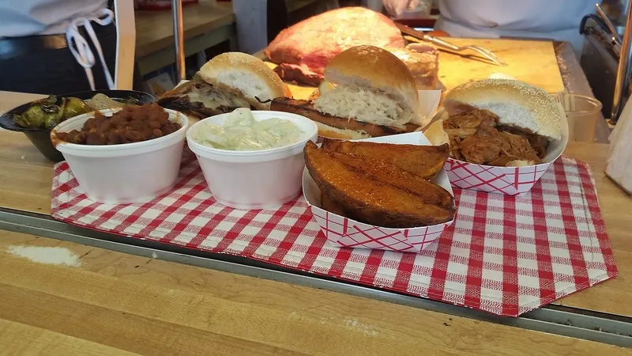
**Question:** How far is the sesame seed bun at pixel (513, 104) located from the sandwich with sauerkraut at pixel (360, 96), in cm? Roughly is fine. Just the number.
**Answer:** 16

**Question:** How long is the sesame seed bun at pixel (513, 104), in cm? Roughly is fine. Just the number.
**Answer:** 10

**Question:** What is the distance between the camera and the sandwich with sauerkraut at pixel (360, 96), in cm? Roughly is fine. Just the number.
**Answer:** 75

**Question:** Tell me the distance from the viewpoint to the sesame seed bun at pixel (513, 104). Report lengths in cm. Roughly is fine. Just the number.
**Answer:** 67

